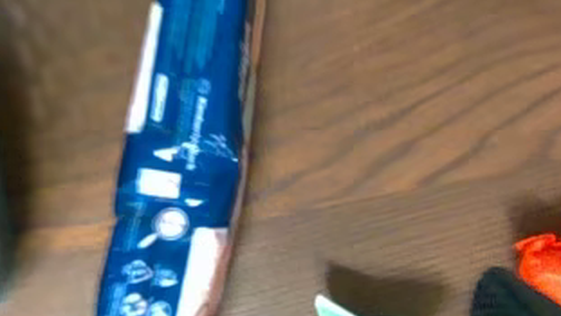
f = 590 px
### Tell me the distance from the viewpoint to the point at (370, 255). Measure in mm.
Around 373 mm.

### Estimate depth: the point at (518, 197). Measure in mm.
Close to 370 mm.

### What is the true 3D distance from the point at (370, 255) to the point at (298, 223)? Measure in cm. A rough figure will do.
Around 5 cm.

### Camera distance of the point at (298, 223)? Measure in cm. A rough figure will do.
It's about 38 cm away.

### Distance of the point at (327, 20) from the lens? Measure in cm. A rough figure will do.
The depth is 39 cm.

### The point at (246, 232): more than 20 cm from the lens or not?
yep

